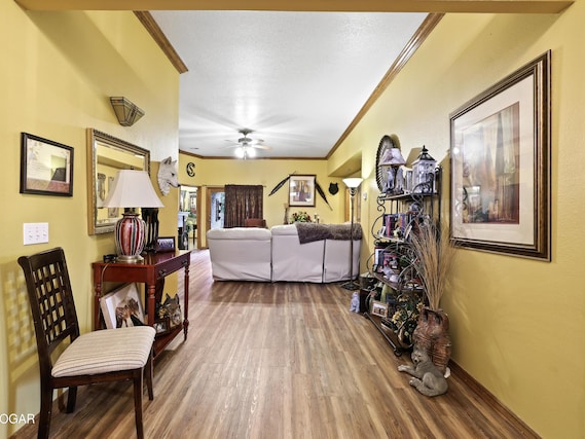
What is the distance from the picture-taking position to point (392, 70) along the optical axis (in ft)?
10.9

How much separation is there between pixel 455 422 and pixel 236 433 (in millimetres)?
1232

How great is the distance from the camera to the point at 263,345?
2.60m

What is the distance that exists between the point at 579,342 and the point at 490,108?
131 centimetres

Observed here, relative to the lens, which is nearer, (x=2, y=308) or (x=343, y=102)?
(x=2, y=308)

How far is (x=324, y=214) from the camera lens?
8661mm

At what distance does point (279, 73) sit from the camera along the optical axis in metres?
3.42

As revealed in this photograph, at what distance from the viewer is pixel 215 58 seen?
10.2ft

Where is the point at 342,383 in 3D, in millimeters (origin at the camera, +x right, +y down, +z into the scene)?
(348, 1140, 2042)

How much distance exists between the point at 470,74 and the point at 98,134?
8.46ft

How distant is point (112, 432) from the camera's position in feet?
5.05

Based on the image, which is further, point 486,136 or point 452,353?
point 452,353

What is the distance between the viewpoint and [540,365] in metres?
1.51

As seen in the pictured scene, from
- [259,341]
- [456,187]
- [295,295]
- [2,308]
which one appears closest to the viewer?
[2,308]

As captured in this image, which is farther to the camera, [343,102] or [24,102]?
[343,102]

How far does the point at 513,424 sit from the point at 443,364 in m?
0.48

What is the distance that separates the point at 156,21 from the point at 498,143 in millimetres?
2830

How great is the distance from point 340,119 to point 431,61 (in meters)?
2.59

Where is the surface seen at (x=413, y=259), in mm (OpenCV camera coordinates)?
(957, 317, 2340)

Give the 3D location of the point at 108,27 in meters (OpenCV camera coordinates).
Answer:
(-1.31, -1.37, 2.06)

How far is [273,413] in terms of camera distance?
5.67 ft

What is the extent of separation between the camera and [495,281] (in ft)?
5.93

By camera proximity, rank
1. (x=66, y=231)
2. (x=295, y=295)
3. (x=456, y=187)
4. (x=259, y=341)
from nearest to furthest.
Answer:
(x=66, y=231)
(x=456, y=187)
(x=259, y=341)
(x=295, y=295)
